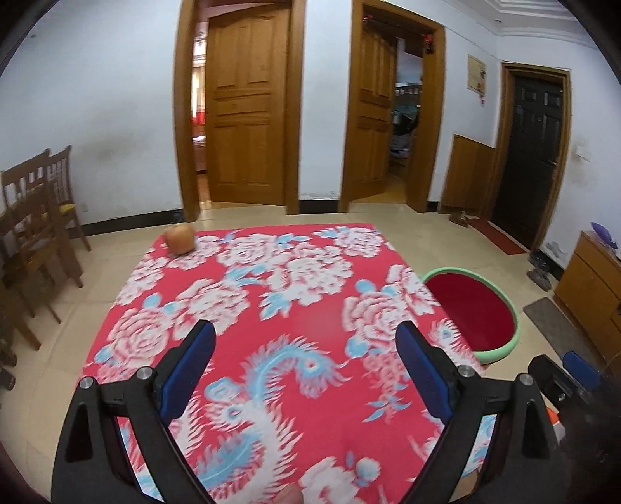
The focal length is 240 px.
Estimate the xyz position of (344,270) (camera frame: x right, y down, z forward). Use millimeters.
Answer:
(65, 26, 424)

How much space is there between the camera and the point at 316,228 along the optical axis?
0.57 meters

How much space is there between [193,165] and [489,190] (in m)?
3.14

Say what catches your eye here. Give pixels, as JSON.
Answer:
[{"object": "dark door", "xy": [537, 154]}]

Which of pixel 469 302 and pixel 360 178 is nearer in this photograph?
pixel 469 302

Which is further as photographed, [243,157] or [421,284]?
[243,157]

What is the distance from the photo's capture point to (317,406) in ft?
0.70

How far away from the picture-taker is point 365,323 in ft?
1.05

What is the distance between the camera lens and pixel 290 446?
6.82 inches

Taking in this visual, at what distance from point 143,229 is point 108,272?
625 mm

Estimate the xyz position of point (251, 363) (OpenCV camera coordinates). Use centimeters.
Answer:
(-6.6, 12.6, 25.6)

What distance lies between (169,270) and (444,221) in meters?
2.42

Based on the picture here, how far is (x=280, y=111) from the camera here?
169.2cm

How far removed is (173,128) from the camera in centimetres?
140.1

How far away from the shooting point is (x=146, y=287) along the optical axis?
35.3 cm

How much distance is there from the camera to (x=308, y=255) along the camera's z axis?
46.4 cm

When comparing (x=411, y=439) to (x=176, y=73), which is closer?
(x=411, y=439)

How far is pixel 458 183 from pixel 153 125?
2.93 meters
